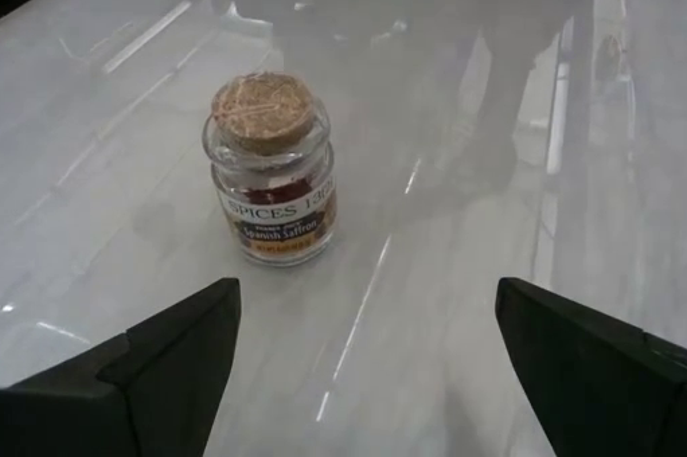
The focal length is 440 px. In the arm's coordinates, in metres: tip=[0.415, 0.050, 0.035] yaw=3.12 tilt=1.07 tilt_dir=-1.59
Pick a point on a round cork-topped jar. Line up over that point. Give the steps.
Round cork-topped jar: at (265, 139)
Spot straight below the gripper: (364, 362)
Gap right in the image ≈ -0.028 m
Gap up in the image ≈ 0.036 m
Image right, in the arm's axes = (cos(yaw), sin(yaw)) = (cos(3.12), sin(3.12)) = (-1.000, 0.022)
Image up, in the arm's axes = (-sin(yaw), cos(yaw)) = (-0.022, -1.000)
Move = gap right · image right + gap up · image up = -0.028 · (-1.000, 0.022) + 0.036 · (-0.022, -1.000) = (0.027, -0.037) m
Target = tip + move = (0.415, 0.050) + (0.027, -0.037) = (0.442, 0.013) m
Length of the move = √(0.027² + (-0.037)²) = 0.046 m
Lined up already (within 0.02 m)? 0.046 ≥ 0.02, so no
